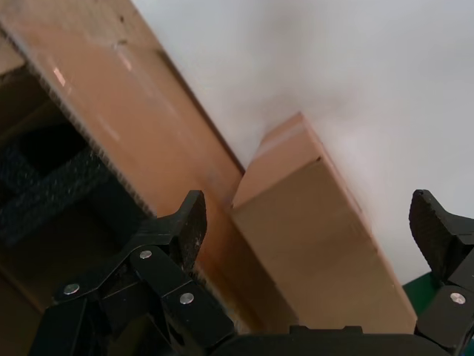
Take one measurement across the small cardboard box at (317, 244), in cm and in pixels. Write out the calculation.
True size ≈ 5.5 cm
Opposite edges: (269, 274), (362, 218)
Size in the image = √((362 − 269)² + (274 − 218)²) = 109 px
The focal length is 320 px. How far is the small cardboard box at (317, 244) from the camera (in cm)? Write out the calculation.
Distance = focal length × true size / size in the image = 320 × 5.5 / 109 = 16.1 cm
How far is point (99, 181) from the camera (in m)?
0.360
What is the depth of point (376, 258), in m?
0.166
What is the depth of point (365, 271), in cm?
16.8
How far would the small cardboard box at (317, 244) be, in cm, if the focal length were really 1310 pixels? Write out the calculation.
Distance = focal length × true size / size in the image = 1310 × 5.5 / 109 = 66.1 cm
